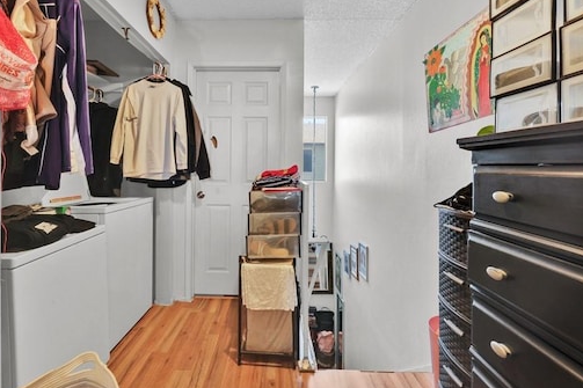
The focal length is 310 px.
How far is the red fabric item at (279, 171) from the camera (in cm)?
216.4
